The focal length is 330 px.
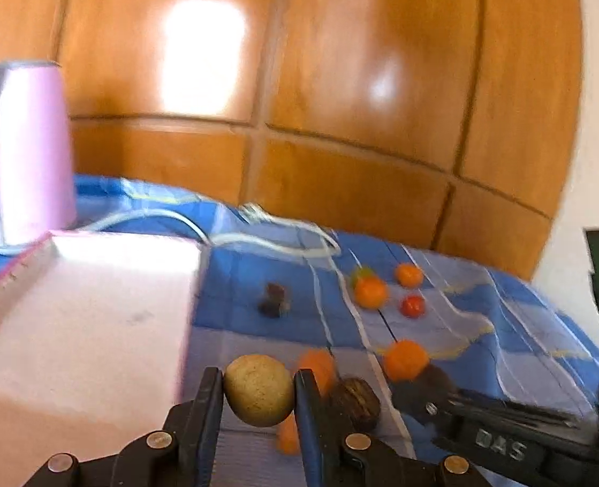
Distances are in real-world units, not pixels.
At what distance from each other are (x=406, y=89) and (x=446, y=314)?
1.271ft

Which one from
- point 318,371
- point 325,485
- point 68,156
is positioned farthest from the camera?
point 68,156

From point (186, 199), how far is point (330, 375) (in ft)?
1.322

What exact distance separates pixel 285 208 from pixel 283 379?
1.586 ft

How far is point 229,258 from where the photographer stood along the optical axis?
0.371 meters

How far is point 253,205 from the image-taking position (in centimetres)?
55.5

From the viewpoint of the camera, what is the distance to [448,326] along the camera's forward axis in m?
0.373

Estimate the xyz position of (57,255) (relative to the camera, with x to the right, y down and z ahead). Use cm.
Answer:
(-27.3, 0.5, 30.0)

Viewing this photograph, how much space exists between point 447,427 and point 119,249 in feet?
1.120

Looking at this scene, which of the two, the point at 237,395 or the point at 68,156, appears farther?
the point at 68,156

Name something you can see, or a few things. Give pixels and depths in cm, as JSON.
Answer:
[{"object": "round tan fruit", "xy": [260, 390], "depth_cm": 10.2}, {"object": "pink tray", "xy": [44, 346], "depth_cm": 18.3}]

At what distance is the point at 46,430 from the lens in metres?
0.123

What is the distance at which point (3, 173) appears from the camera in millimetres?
253

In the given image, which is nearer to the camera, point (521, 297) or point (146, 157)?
point (146, 157)

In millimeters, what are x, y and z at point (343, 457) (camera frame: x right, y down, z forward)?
(12, 51, 67)

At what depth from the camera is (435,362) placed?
0.972 ft

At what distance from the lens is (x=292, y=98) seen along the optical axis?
50.8 cm

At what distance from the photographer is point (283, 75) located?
19.34 inches
